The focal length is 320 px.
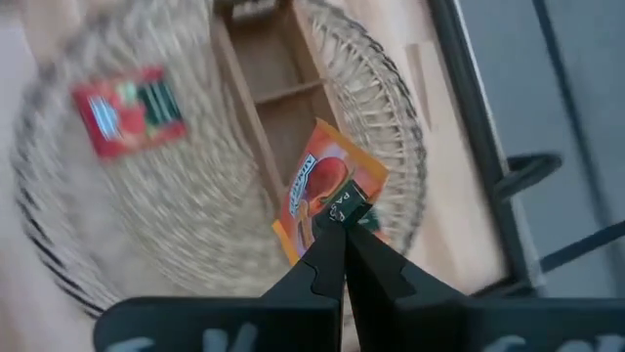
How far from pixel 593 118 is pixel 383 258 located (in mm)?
2070

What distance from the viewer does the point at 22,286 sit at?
254 mm

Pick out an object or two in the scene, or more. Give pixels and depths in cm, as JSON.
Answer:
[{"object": "red-orange tea sachet", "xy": [327, 191], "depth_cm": 12.5}]

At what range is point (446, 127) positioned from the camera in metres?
0.370

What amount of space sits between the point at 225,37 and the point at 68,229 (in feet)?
0.671

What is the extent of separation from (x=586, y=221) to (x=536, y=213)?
1.048 feet

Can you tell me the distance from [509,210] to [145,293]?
0.386 meters

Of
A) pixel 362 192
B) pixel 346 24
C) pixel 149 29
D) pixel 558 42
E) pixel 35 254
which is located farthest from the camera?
pixel 558 42

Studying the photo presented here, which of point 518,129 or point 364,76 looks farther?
point 518,129

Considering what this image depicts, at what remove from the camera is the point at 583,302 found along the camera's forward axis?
3.5 centimetres

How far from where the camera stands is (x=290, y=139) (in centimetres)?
30.8

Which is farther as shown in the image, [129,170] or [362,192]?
[129,170]

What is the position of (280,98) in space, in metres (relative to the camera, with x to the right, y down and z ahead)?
(-0.028, -0.068, 0.271)

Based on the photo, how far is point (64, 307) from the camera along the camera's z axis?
260mm

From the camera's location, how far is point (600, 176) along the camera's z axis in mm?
1571

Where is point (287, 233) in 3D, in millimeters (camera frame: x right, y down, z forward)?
(-12, 26, 151)

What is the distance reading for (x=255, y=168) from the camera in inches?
12.00

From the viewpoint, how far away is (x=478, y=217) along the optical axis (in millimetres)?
373
